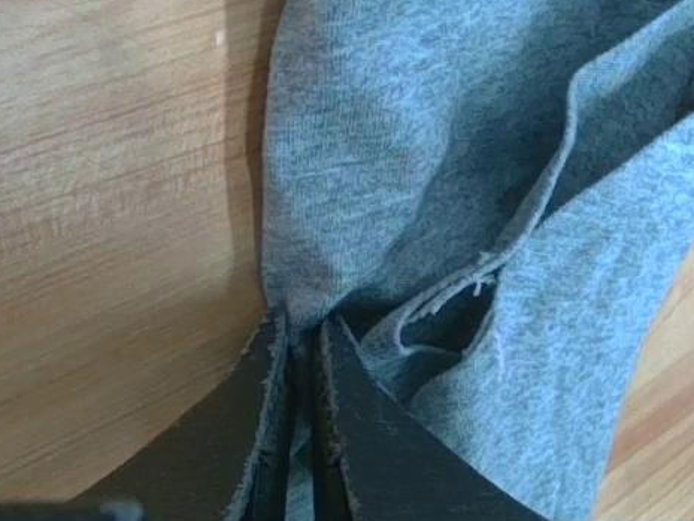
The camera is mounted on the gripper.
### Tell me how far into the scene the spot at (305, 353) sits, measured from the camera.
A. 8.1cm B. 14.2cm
B

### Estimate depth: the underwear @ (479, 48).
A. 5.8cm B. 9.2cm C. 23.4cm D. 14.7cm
D

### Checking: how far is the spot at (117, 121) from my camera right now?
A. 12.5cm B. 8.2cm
A

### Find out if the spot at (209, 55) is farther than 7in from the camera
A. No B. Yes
A

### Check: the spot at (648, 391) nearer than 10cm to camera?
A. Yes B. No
B

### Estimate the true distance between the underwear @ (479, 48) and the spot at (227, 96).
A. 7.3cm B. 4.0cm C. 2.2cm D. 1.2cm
B

